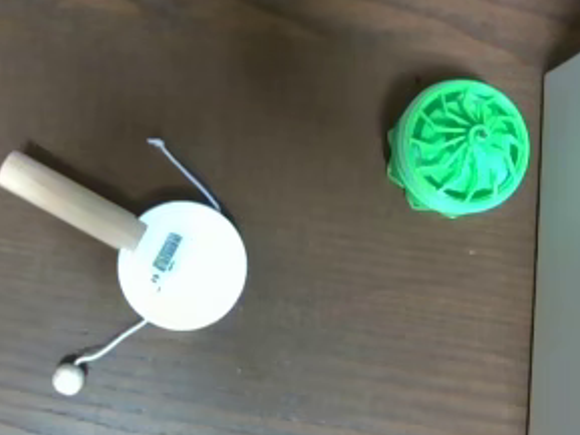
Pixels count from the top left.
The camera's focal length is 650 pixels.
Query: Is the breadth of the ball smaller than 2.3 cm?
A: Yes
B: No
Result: B
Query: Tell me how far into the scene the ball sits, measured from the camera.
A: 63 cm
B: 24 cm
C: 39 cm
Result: B
